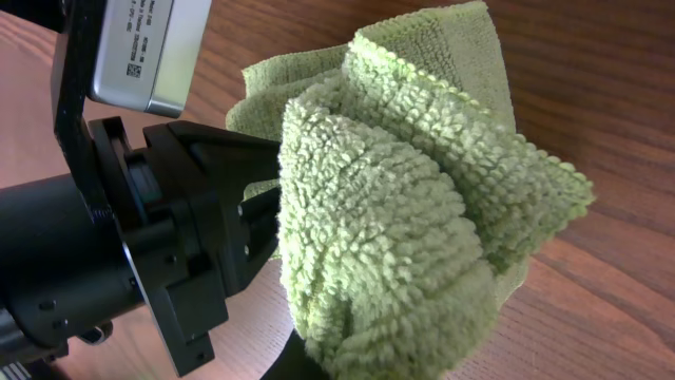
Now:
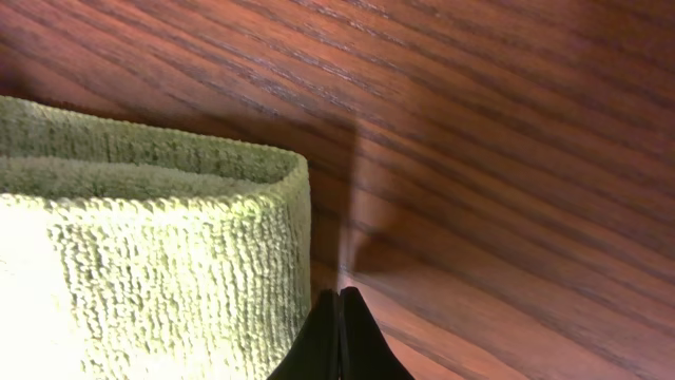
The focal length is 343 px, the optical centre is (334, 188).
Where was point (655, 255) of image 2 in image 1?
[545, 100]
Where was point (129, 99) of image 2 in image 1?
[265, 50]
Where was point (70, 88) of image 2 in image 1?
[240, 49]
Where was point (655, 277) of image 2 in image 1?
[548, 114]
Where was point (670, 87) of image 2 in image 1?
out of view
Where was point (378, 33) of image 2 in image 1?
out of view
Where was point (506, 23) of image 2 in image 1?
out of view
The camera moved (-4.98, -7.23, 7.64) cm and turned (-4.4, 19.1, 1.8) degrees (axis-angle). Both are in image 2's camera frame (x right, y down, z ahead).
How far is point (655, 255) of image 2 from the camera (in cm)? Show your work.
Same point in image 1: (545, 100)
Lens distortion: small
With the camera's turn undone = (545, 100) rotated by (4.4, -19.1, -1.8) degrees = (410, 80)
Parallax in x = 410 - 655 = -245 px
Pixels from centre = 410 - 334 = 76 px
Depth = (focal length · move right - pixels from centre · move ahead) / parallax = (343 · (-4.98) - 76 · 7.64) / (-245) = (-1708.14 - 580.64) / (-245) = -2288.78 / (-245) = 9.3 cm
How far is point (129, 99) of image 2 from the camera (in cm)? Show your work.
Same point in image 1: (265, 50)
Lens distortion: small
With the camera's turn undone = (265, 50) rotated by (4.4, -19.1, -1.8) degrees = (121, 0)
Parallax in y = 0 - 99 = -99 px
Pixels from centre = 0 - 188 = -188 px
Depth = (focal length · move down - pixels from centre · move ahead) / parallax = (343 · (-7.23) - (-188) · 7.64) / (-99) = (-2479.89 - (-1436.32)) / (-99) = -1043.57 / (-99) = 10.5 cm
